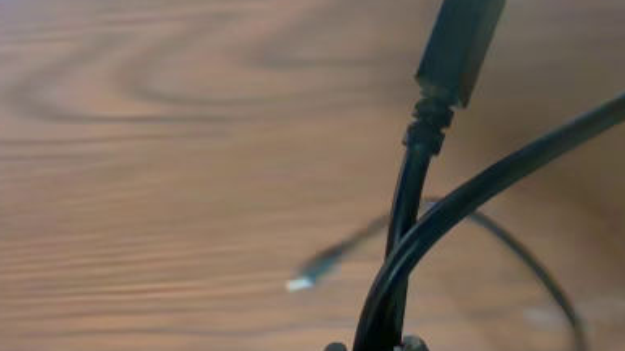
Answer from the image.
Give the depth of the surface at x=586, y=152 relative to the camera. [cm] Approximately 31.6 cm
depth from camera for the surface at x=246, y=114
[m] Approximately 0.379 m
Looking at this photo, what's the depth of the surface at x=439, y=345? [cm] Approximately 30.2 cm
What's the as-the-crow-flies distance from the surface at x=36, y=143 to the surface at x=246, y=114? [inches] Approximately 6.4 in
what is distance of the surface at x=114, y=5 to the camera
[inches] Approximately 17.1 in
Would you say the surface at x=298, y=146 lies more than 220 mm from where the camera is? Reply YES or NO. YES
